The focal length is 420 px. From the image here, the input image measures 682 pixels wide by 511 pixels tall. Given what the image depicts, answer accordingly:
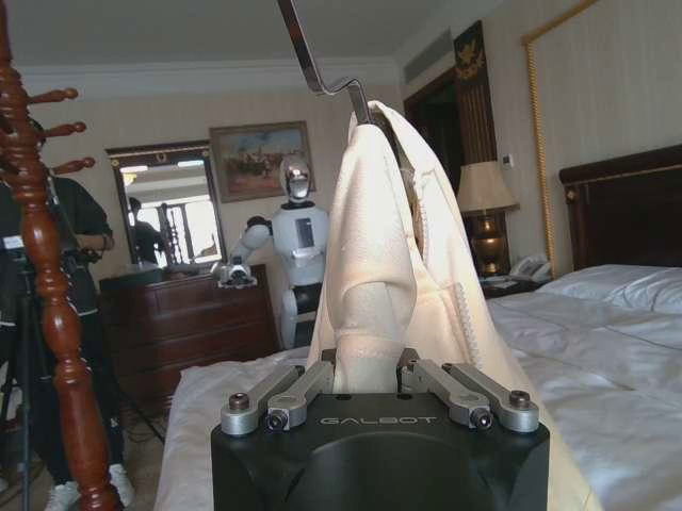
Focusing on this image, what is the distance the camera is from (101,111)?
10.196ft

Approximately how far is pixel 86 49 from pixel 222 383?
8.699ft

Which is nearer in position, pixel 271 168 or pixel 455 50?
pixel 455 50

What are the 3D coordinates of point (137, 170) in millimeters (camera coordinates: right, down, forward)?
(-1552, -687, 3164)

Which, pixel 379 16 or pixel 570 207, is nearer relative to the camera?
pixel 570 207

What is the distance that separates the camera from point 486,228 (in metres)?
2.688

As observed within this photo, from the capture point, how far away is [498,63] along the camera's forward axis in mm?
2679

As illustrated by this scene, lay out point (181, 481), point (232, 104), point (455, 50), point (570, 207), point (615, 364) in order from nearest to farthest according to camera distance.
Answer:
point (181, 481) < point (615, 364) < point (570, 207) < point (455, 50) < point (232, 104)

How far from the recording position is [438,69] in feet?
10.827

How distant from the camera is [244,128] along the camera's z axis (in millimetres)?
3437

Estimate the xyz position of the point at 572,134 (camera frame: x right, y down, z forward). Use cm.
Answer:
(124.2, -68.6, 225.4)

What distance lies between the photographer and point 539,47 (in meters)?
2.357

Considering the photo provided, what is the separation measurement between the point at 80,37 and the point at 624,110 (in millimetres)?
3144

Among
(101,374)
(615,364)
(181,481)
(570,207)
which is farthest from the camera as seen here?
(570,207)

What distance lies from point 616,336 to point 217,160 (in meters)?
3.023

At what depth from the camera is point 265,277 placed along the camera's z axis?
122.47 inches

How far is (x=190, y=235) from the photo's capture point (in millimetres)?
3322

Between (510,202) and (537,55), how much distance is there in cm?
84.0

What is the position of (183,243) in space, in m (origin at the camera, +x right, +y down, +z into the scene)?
(-1.255, -0.143, 3.306)

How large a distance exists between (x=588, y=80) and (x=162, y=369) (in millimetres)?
3101

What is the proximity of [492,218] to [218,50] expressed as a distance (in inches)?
92.01

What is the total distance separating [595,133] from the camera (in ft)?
6.989
